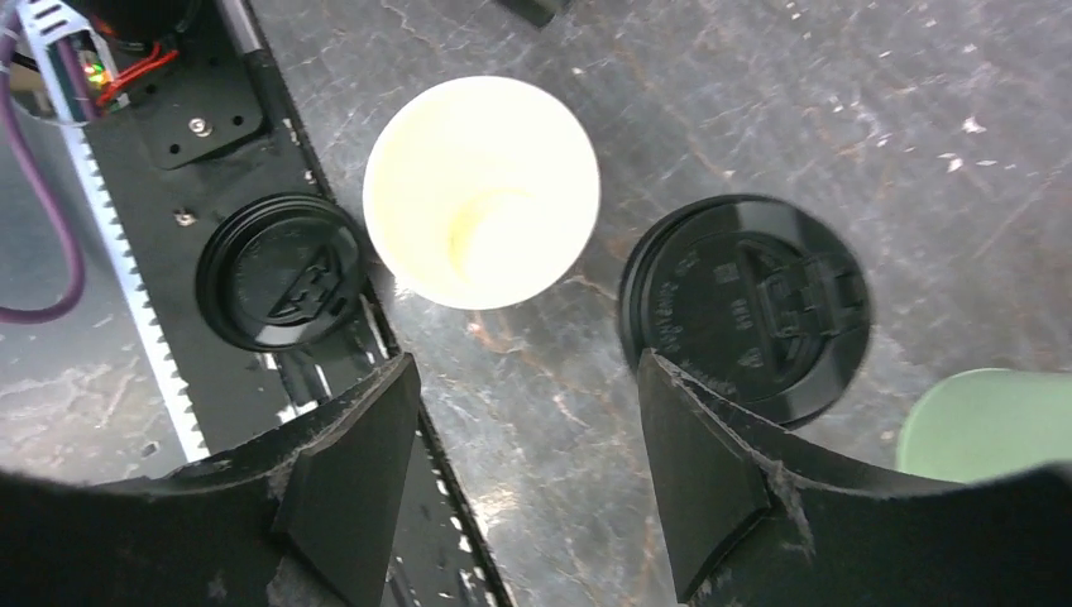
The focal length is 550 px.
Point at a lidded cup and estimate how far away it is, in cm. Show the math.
Pixel: (746, 304)
Endpoints: (628, 259), (868, 343)
Apparent size = sqrt((868 - 628)**2 + (343 - 259)**2) = 254 px
Physical size ~ 8.6 cm
Depth = focal length * physical size / apparent size = 550 * 8.6 / 254 = 18.6 cm
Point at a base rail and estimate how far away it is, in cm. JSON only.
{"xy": [152, 141], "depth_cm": 31.7}
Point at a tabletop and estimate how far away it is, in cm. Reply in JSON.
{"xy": [784, 89], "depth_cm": 31.7}
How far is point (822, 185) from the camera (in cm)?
31.1
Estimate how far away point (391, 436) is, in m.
0.121
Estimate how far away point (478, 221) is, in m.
0.314
